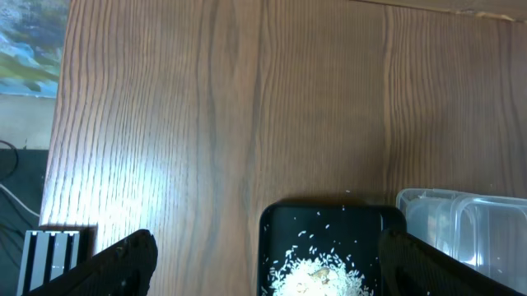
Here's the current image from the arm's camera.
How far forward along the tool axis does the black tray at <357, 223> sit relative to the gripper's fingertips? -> Approximately 216 mm.
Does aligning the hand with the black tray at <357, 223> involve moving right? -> Yes
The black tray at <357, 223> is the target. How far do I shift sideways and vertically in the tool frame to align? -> 128 mm to the right, 183 mm down.
